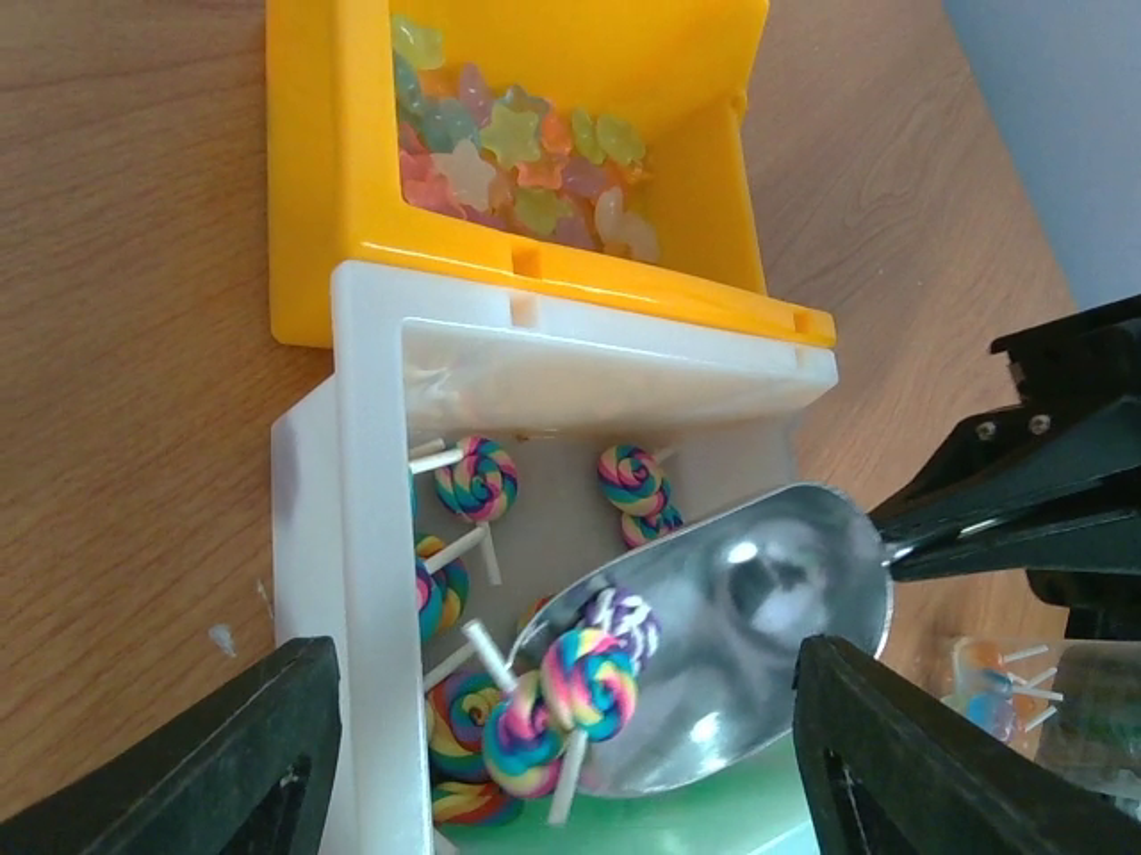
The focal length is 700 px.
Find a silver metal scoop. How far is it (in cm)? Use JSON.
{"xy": [787, 569], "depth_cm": 18.9}
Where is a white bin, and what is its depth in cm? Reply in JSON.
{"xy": [441, 357], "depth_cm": 13.4}
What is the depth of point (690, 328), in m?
0.160
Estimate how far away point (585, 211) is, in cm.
24.5
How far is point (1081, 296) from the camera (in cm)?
66.9
